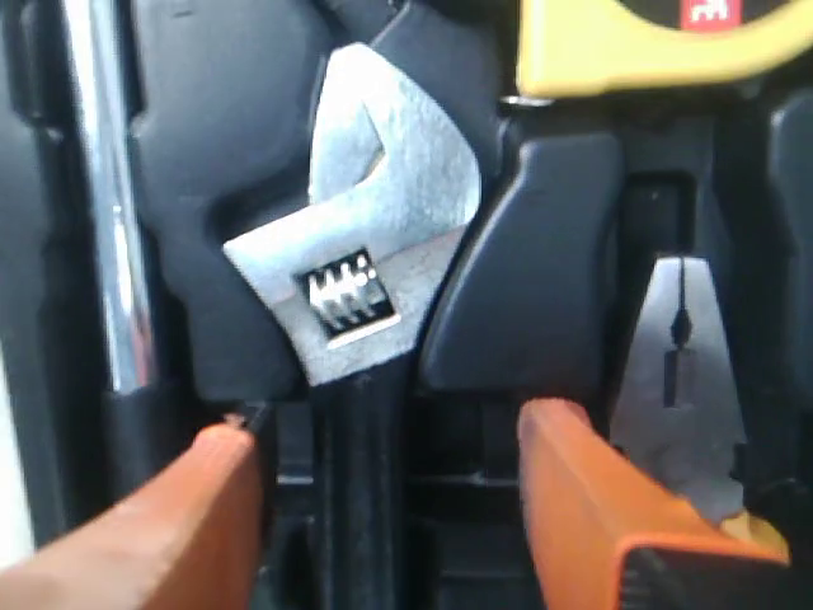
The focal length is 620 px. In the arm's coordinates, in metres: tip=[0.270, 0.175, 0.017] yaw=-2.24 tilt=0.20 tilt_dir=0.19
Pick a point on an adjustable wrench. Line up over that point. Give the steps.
Adjustable wrench: pixel (362, 273)
Going straight down, the gripper lands at: (401, 446)
Error right in the picture ~ -0.008 m
Error up in the picture ~ 0.034 m
Picture right, in the arm's axes = (cos(yaw), sin(yaw)) = (cos(-2.24), sin(-2.24)) = (-0.620, -0.784)
Picture up, in the arm's axes = (-sin(yaw), cos(yaw)) = (0.784, -0.620)
Move = error right * picture right + error up * picture up = -0.008 * (-0.620, -0.784) + 0.034 * (0.784, -0.620) = (0.032, -0.015) m
Target = tip + move = (0.270, 0.175) + (0.032, -0.015) = (0.302, 0.160) m
Length of the move = sqrt(0.032**2 + (-0.015)**2) = 0.035 m
Already lined up (within 0.02 m)? 0.035 >= 0.02, so no
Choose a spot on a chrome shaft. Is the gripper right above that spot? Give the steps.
Chrome shaft: pixel (107, 254)
Going straight down, the gripper lands at: (401, 446)
Error right in the picture ~ -0.057 m
Error up in the picture ~ 0.035 m
Picture right, in the arm's axes = (cos(yaw), sin(yaw)) = (cos(-2.24), sin(-2.24)) = (-0.620, -0.784)
Picture up, in the arm's axes = (-sin(yaw), cos(yaw)) = (0.784, -0.620)
Move = error right * picture right + error up * picture up = -0.057 * (-0.620, -0.784) + 0.035 * (0.784, -0.620) = (0.063, 0.023) m
Target = tip + move = (0.270, 0.175) + (0.063, 0.023) = (0.333, 0.198) m
Length of the move = sqrt(0.063**2 + 0.023**2) = 0.067 m
Lined up (within 0.02 m)? 0.067 >= 0.02, so no
